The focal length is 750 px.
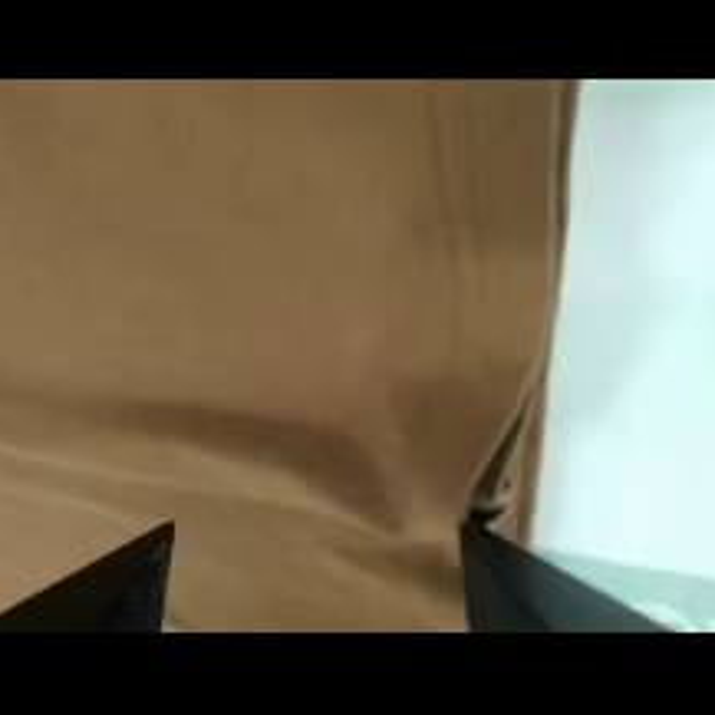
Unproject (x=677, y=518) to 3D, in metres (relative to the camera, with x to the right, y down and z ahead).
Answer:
(0.086, 0.044, 0.207)

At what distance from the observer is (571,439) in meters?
0.207

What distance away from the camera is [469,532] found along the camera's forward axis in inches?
7.44

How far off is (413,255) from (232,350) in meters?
0.069

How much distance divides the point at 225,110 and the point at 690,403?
136 millimetres

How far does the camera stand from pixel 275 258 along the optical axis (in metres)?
0.210

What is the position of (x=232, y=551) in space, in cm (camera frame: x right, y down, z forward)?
(-4.7, 7.4, 28.0)

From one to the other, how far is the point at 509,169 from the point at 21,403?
201 mm

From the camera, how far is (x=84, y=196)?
0.222m

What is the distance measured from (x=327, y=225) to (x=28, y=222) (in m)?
0.102

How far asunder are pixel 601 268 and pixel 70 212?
152mm

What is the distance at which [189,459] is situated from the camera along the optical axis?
0.863ft

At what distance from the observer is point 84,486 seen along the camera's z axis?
29.3 centimetres

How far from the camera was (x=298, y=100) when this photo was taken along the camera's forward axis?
7.26 inches

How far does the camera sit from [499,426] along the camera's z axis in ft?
0.695

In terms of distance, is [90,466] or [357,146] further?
[90,466]

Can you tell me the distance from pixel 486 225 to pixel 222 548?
164 millimetres

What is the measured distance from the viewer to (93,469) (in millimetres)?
286

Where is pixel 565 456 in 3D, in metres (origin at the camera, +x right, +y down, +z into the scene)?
(0.057, 0.027, 0.210)

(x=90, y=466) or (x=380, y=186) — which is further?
(x=90, y=466)
